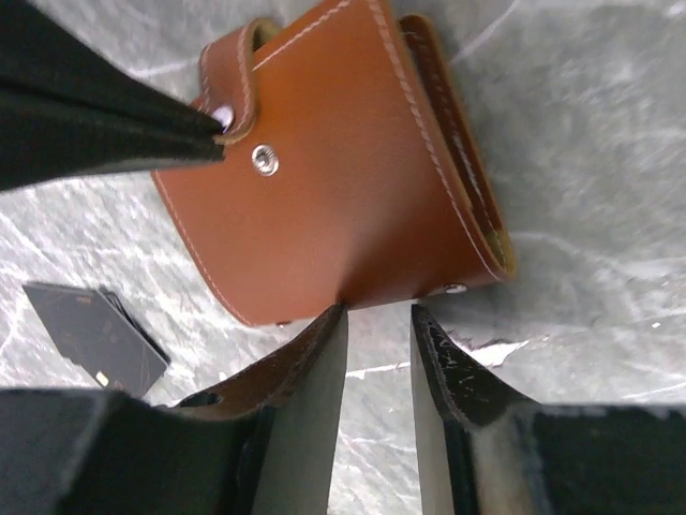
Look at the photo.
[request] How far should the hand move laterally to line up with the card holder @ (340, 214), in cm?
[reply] 1.0 centimetres to the left.
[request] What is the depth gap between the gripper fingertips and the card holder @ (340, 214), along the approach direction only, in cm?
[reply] 1.2 centimetres.
